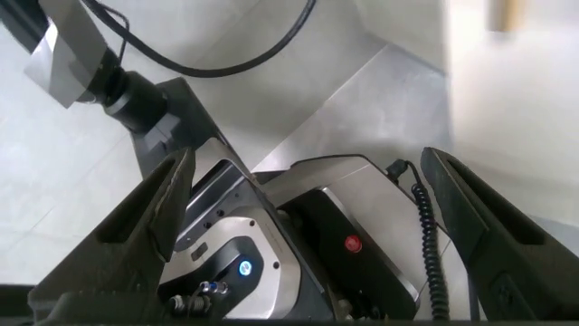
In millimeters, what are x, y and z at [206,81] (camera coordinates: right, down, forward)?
(-199, -196, 725)

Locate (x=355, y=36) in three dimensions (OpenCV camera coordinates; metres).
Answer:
(0.187, -0.350, 0.827)

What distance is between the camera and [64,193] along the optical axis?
0.71 m

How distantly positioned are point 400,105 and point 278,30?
0.38 metres

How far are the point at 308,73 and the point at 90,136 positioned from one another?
0.56 metres

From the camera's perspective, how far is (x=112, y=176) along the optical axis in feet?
2.42

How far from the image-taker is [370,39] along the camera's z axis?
85.5 centimetres

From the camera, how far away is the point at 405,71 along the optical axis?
82.5 centimetres

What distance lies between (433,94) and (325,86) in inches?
11.91

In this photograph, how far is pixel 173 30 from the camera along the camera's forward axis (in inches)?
24.01

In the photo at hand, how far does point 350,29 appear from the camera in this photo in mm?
803

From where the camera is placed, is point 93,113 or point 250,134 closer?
point 93,113

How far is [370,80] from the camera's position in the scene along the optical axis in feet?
2.88

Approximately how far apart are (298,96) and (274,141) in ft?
0.57

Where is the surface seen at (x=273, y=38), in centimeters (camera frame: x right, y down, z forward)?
(-3.5, -30.1, 72.2)

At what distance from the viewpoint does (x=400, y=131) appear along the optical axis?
2.538ft

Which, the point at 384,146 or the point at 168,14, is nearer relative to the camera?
the point at 168,14

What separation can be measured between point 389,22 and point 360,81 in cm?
20.1

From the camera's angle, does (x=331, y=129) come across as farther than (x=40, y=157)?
Yes

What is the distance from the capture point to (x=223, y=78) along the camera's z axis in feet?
2.43

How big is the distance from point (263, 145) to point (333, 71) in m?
0.31
